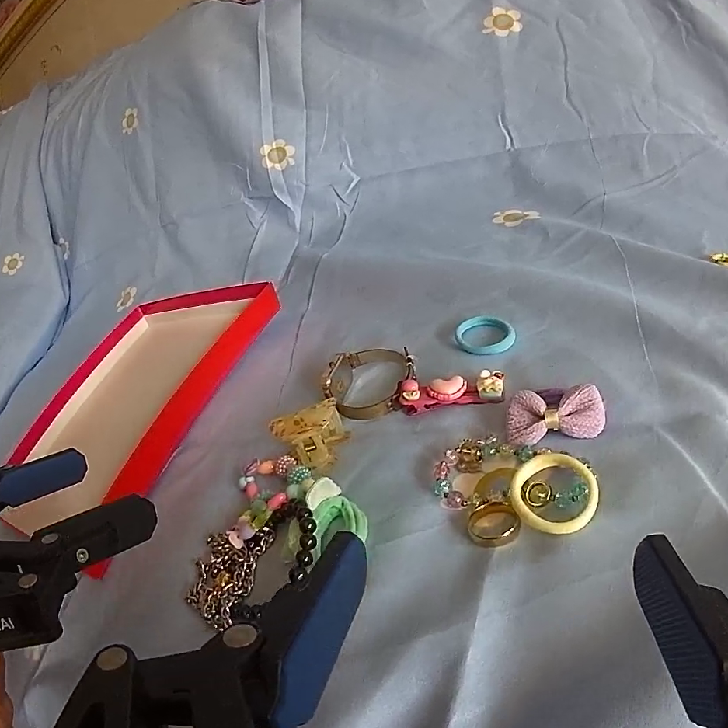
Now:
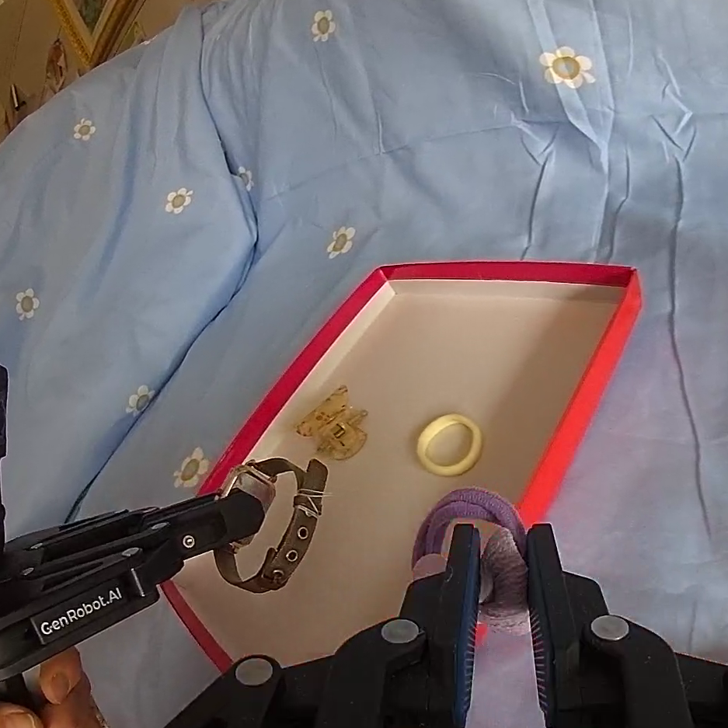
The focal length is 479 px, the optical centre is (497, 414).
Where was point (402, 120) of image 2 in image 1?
[172, 200]
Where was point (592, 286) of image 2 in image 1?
[251, 297]
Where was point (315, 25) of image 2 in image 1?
[124, 119]
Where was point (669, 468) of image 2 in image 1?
[268, 386]
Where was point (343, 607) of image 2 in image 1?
[91, 491]
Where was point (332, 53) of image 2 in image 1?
[133, 145]
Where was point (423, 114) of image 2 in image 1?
[186, 195]
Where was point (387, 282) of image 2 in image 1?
[143, 317]
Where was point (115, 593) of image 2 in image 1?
on the gripper
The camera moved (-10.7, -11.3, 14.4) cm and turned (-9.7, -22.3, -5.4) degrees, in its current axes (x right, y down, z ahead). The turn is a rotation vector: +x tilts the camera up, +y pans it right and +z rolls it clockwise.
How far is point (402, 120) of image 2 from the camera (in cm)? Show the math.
Same point in image 1: (172, 200)
Lens distortion: too large to triangulate
Estimated depth ~ 44.4 cm
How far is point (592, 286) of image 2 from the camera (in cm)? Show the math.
Same point in image 1: (251, 297)
Lens distortion: too large to triangulate
Estimated depth ~ 27.0 cm
